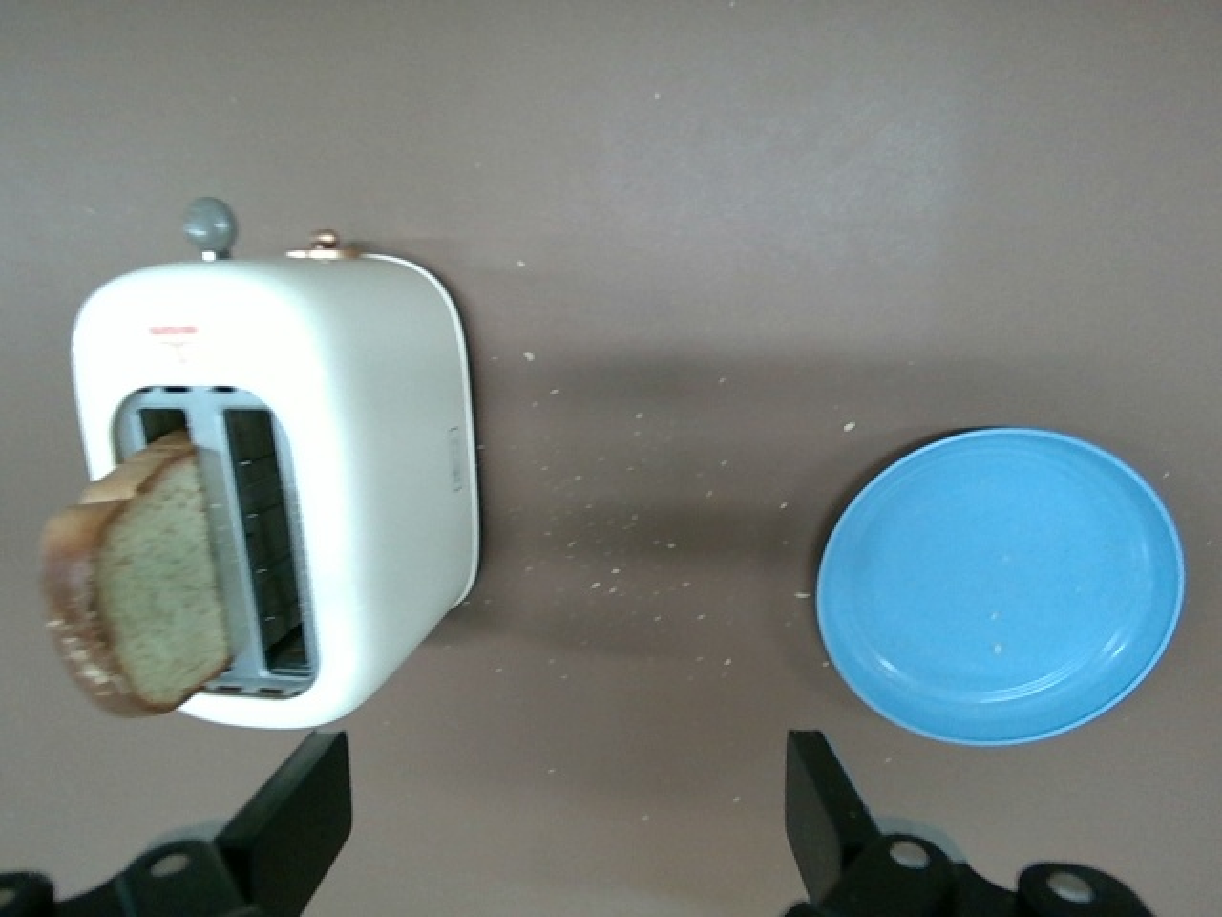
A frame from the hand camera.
What's the depth of the blue plate in this frame? Answer in a sentence.
=> Measured from the camera, the blue plate is 441 mm away.
Quick check: width of the blue plate? Answer in a sentence.
=> To fit around the blue plate, the fingers should spread 198 mm.
What depth does the camera see the toaster at? Answer in a sentence.
=> The camera's distance to the toaster comes out to 308 mm.
